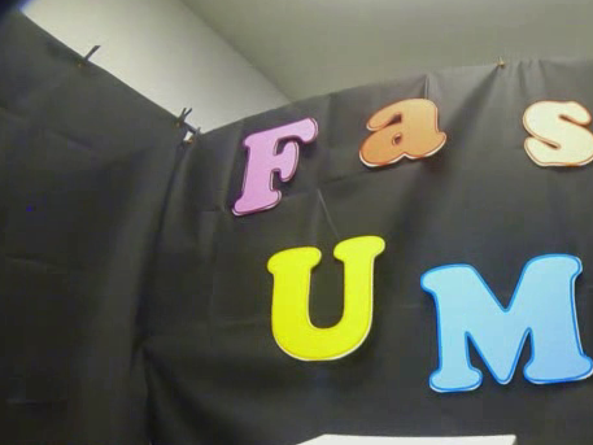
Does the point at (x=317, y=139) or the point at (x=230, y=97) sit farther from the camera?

Between the point at (x=230, y=97) and the point at (x=317, y=139), the one that lies farther from the camera is the point at (x=230, y=97).

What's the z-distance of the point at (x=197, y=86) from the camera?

From the lens, the point at (x=197, y=86) is about 243 cm away.

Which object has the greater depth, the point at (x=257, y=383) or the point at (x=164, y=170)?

Of the pair the point at (x=257, y=383) and the point at (x=164, y=170), the one farther out is the point at (x=164, y=170).

